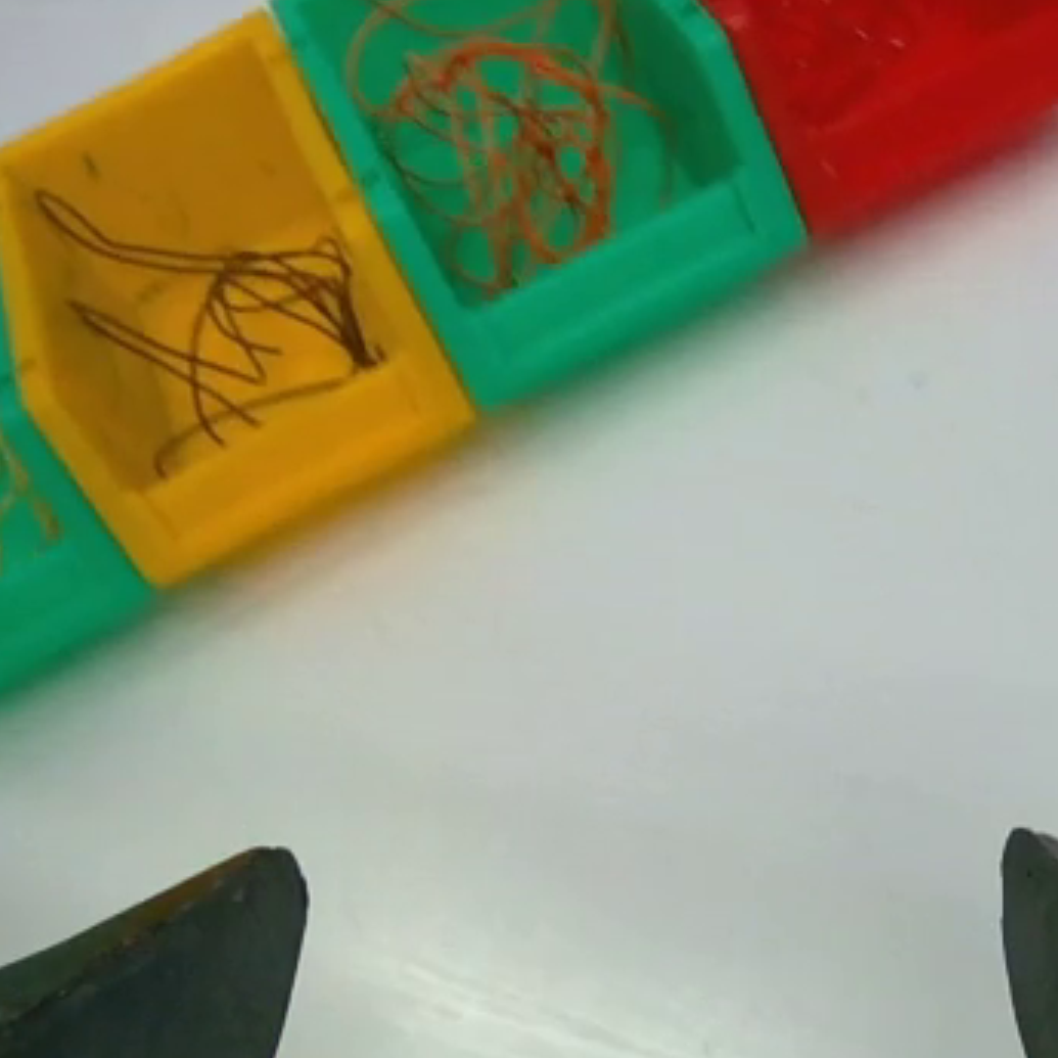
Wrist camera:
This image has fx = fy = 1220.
From the lens, the adjoining yellow bin @ (x=231, y=360) is about 461mm away.
Width-wise, the adjoining yellow bin @ (x=231, y=360) comes in at 119mm.
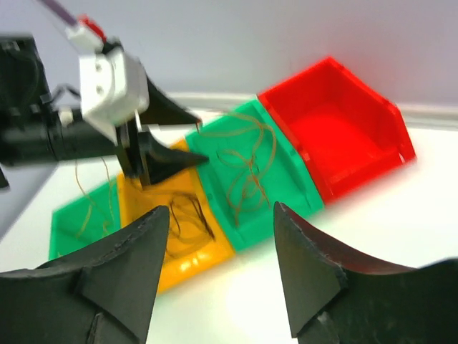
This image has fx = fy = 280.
From the lens, the adjoining yellow bin @ (x=191, y=209) is about 431mm away.
Width-wise, the red bin @ (x=348, y=134) comes in at 119mm.
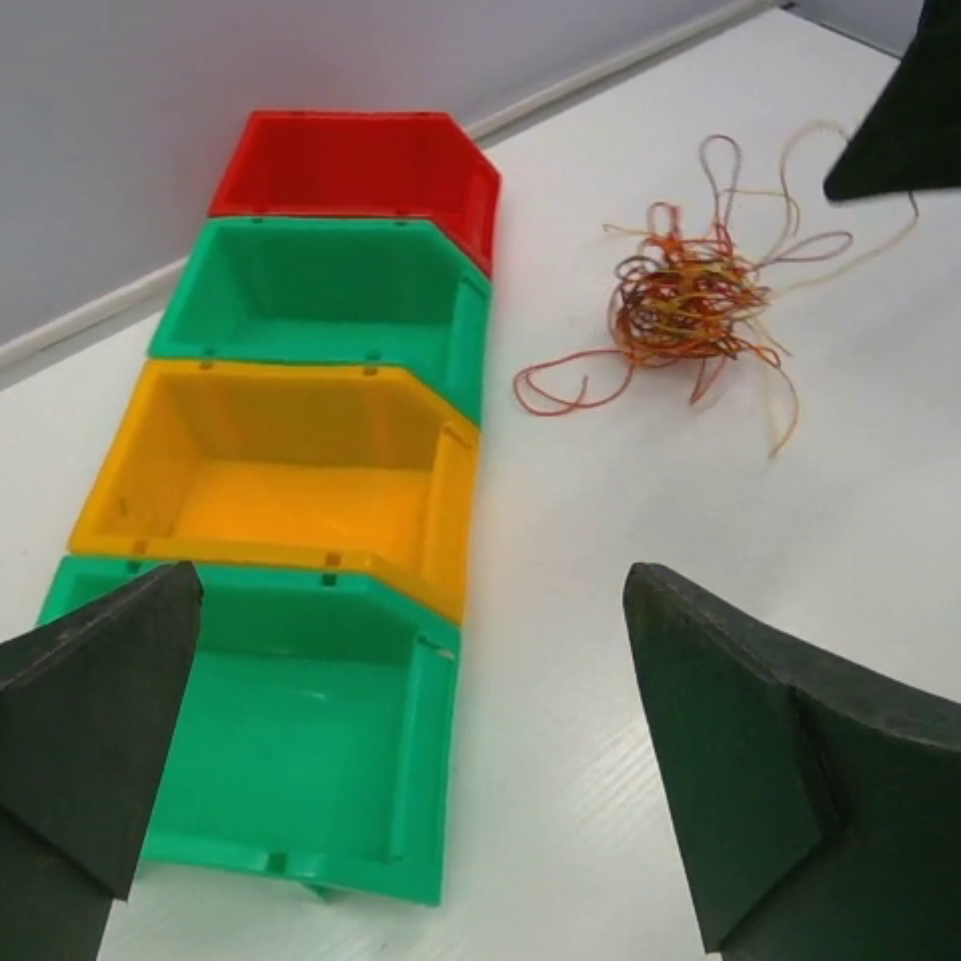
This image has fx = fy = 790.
From the lens, the adjoining yellow bin @ (x=323, y=469) is about 462mm away.
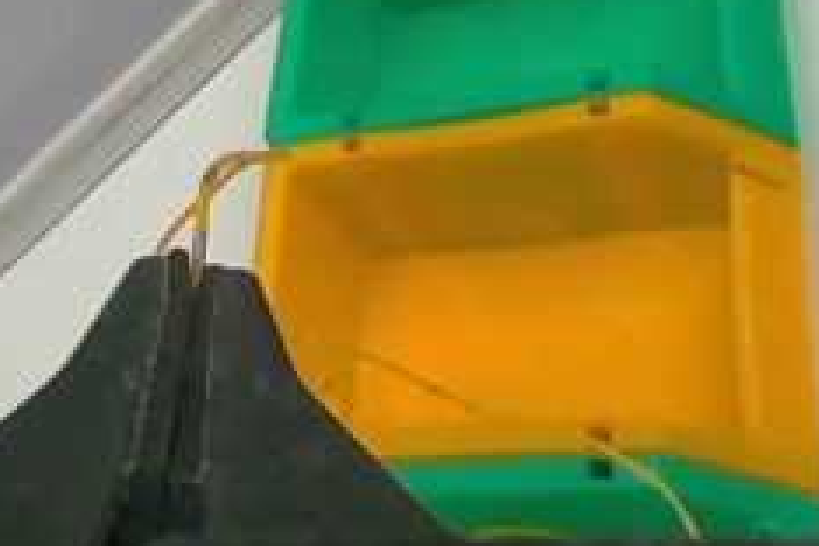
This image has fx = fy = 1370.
From the lens, the adjoining yellow bin @ (x=547, y=278) is about 508mm away.
